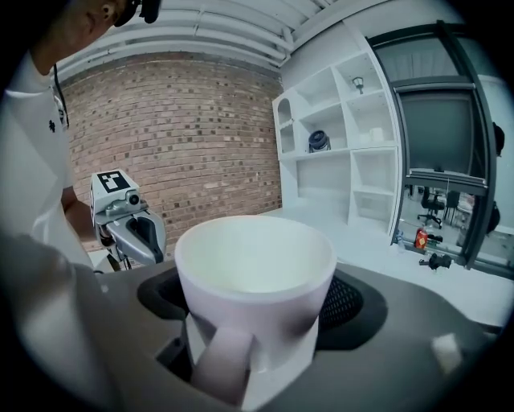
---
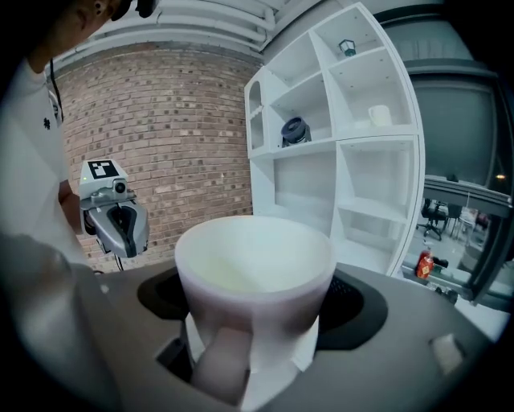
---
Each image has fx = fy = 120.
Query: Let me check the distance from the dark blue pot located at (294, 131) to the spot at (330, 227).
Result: about 25.3 inches
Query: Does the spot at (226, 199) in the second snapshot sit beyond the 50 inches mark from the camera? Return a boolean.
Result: false
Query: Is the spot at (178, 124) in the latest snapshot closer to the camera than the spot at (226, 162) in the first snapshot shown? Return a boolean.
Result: true
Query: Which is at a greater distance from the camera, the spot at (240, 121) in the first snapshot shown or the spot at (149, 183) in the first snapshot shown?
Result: the spot at (240, 121) in the first snapshot shown
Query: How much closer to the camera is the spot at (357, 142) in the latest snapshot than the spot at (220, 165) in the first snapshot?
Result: 28.4 inches
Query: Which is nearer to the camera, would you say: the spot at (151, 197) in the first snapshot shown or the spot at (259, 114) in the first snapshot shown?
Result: the spot at (151, 197) in the first snapshot shown
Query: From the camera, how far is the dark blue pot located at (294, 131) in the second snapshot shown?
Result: about 23.7 inches
